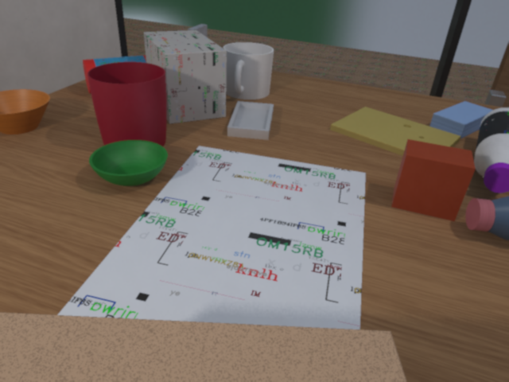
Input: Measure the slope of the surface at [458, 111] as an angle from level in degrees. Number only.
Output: 0
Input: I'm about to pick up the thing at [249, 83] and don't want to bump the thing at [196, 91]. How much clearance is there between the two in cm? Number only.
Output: 3.1
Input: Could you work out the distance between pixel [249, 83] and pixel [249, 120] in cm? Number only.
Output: 10.1
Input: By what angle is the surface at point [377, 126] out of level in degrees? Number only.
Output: 0
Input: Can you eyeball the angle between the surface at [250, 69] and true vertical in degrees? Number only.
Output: 2
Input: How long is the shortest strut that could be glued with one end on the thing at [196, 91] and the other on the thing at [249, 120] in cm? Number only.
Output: 1.3
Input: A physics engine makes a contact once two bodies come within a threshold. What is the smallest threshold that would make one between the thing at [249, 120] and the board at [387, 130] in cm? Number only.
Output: 8.6
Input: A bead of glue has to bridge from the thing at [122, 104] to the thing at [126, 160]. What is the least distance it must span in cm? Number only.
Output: 0.7
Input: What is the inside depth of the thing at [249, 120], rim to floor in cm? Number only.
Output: 0.8
